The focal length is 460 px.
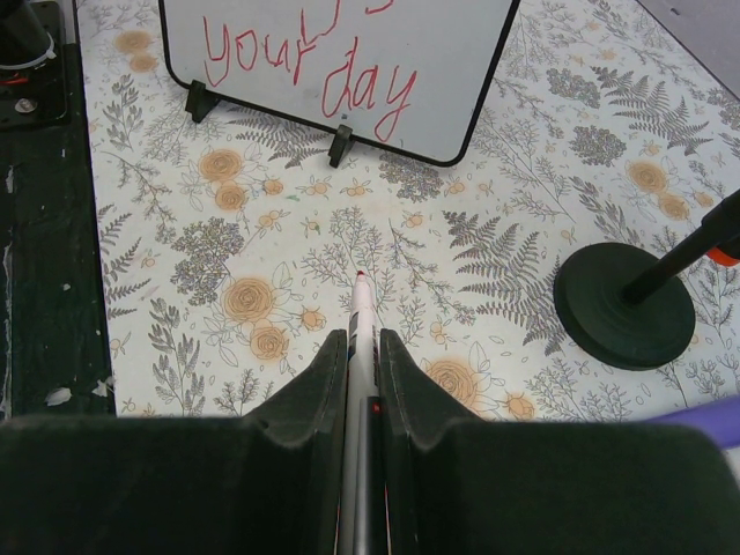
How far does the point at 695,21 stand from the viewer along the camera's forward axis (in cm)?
58.0

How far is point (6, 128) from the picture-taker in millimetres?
431

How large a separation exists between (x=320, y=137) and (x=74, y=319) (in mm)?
272

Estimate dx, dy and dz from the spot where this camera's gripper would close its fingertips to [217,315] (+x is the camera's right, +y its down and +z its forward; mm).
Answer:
(-119, 6, 209)

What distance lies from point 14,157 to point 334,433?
49.0 cm

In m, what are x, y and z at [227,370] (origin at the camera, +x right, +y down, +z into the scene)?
(-0.107, 0.066, 0.338)

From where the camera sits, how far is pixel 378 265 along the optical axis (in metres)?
0.389

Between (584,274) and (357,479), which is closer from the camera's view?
(357,479)

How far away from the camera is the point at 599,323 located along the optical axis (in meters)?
0.360

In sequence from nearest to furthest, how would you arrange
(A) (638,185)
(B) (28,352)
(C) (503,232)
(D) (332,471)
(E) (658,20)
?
(D) (332,471), (B) (28,352), (C) (503,232), (A) (638,185), (E) (658,20)

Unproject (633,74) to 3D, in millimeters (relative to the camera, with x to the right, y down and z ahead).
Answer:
(314, -249, 537)

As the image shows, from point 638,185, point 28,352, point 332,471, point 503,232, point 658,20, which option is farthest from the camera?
point 658,20

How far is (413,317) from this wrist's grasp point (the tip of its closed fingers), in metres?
0.223

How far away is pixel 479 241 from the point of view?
16.07 inches

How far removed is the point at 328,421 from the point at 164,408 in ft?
0.952

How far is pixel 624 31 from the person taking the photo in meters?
0.576

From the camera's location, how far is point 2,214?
15.30 inches

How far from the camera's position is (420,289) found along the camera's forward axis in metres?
0.381

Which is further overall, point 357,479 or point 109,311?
point 109,311

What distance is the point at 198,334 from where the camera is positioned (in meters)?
0.349

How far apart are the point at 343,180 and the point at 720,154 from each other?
0.407 meters

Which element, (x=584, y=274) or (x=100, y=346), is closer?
(x=100, y=346)

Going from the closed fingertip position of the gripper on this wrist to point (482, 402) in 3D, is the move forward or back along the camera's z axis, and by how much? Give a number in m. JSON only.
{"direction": "forward", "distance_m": 0.190}

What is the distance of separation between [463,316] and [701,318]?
0.685 ft

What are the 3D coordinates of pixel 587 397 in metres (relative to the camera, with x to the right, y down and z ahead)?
(0.167, 0.088, 0.346)

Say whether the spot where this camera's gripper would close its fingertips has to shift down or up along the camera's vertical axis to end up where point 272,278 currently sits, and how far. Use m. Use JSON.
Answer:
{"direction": "up", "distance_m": 0.023}

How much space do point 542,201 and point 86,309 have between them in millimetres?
410
